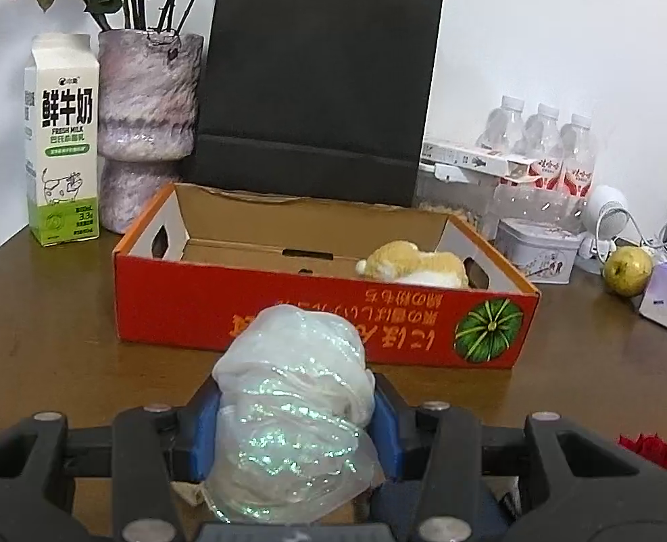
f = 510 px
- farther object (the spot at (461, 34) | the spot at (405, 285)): The spot at (461, 34).
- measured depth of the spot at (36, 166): 457 millimetres.
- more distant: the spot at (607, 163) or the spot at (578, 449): The spot at (607, 163).
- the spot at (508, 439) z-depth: 106 millimetres.
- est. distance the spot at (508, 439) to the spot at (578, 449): 19 millimetres.
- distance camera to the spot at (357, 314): 364 millimetres.
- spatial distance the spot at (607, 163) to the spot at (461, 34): 324 millimetres.
